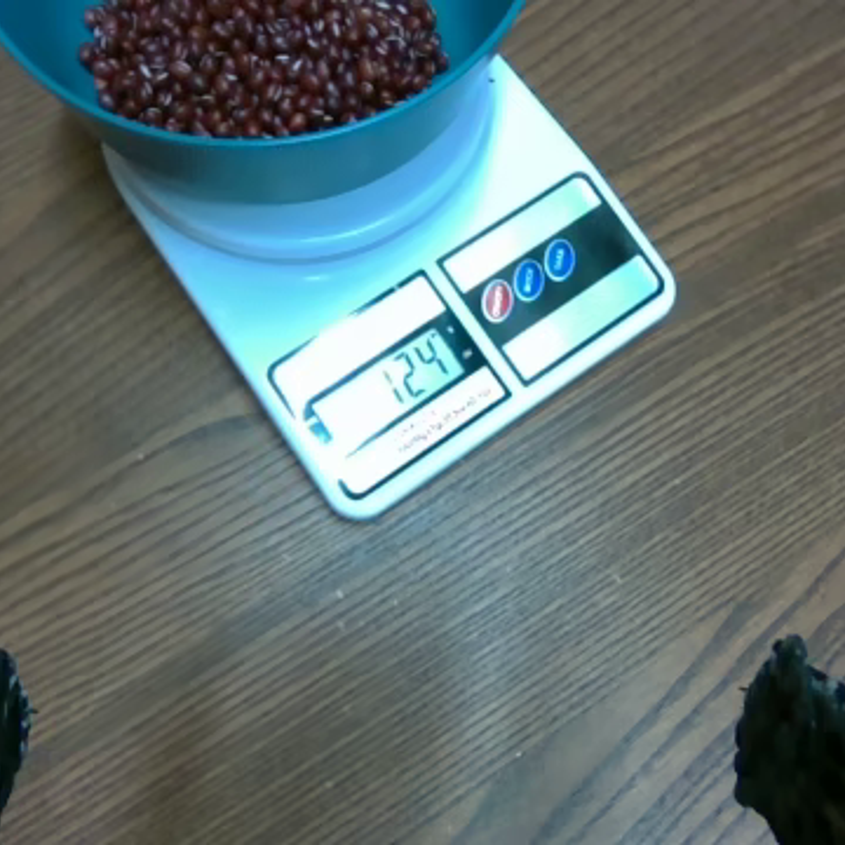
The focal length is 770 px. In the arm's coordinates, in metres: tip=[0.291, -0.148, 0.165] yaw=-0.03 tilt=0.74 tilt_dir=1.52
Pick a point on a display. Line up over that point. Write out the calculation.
Display: at (386, 390)
Spot straight below the gripper: (384, 662)
Offset right in the picture ≈ -0.001 m
Offset up in the picture ≈ 0.091 m
Picture right, in the arm's axes = (cos(yaw), sin(yaw)) = (cos(-0.03), sin(-0.03)) = (1.000, -0.030)
Picture up, in the arm's axes = (-sin(yaw), cos(yaw)) = (0.030, 1.000)
Move = offset right × picture right + offset up × picture up = -0.001 × (1.000, -0.030) + 0.091 × (0.030, 1.000) = (0.002, 0.091) m
Goal = tip + move = (0.291, -0.148) + (0.002, 0.091) = (0.293, -0.057) m
Distance to move = √(0.002² + 0.091²) = 0.091 m
Lined up before the move (within 0.02 m)? 0.091 ≥ 0.02, so no
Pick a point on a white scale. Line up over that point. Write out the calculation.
White scale: at (411, 301)
Spot straight below the gripper: (384, 662)
Offset right in the picture ≈ 0.008 m
Offset up in the picture ≈ 0.123 m
Picture right, in the arm's axes = (cos(yaw), sin(yaw)) = (cos(-0.03), sin(-0.03)) = (1.000, -0.030)
Picture up, in the arm's axes = (-sin(yaw), cos(yaw)) = (0.030, 1.000)
Move = offset right × picture right + offset up × picture up = 0.008 × (1.000, -0.030) + 0.123 × (0.030, 1.000) = (0.012, 0.123) m
Goal = tip + move = (0.291, -0.148) + (0.012, 0.123) = (0.303, -0.025) m
Distance to move = √(0.012² + 0.123²) = 0.124 m
Lined up before the move (within 0.02 m)? 0.124 ≥ 0.02, so no
